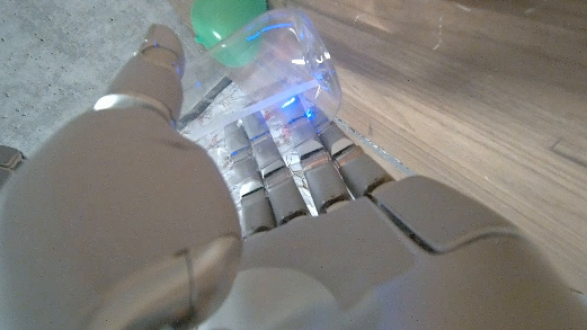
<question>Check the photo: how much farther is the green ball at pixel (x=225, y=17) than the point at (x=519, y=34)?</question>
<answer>124 mm.</answer>
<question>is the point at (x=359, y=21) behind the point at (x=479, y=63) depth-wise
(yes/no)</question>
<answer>yes</answer>
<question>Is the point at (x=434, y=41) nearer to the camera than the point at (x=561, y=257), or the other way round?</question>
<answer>That's the point at (x=434, y=41).</answer>
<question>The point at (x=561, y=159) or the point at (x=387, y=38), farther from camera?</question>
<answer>The point at (x=387, y=38), it's more distant.</answer>
